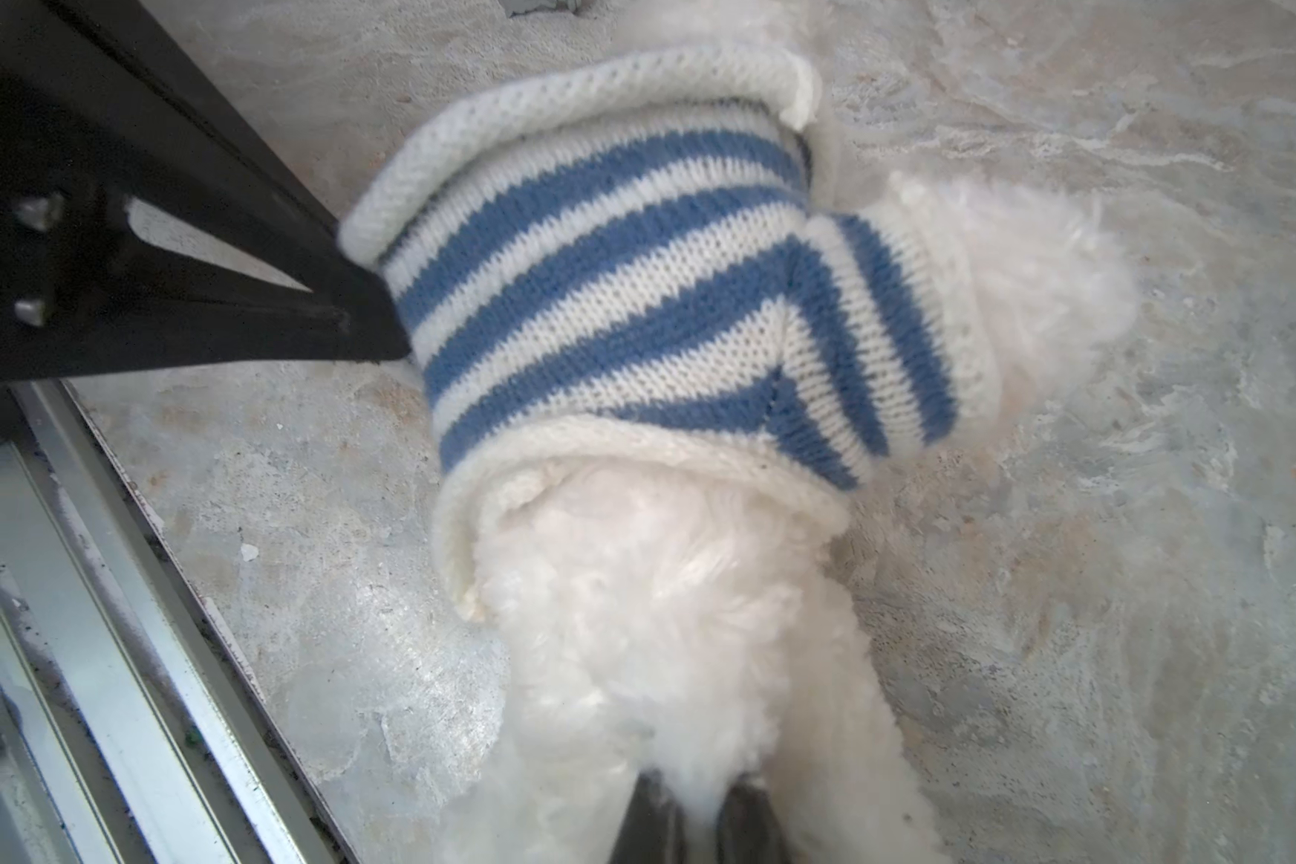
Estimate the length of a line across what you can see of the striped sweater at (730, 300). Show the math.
True size ≈ 10.8 cm
Endpoints: (399, 314), (968, 290)
Size in pixels = √((968 - 399)² + (314 - 290)²) = 570 px
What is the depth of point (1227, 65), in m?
0.33
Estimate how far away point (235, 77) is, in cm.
30.1
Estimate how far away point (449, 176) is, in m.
0.09
